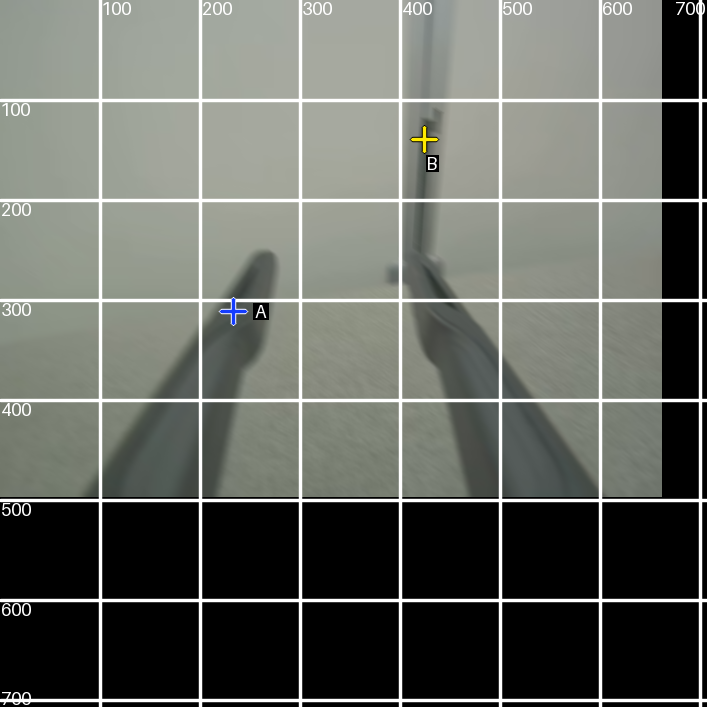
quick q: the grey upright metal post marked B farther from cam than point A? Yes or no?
Yes
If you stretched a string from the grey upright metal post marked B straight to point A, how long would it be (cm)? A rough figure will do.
54 cm
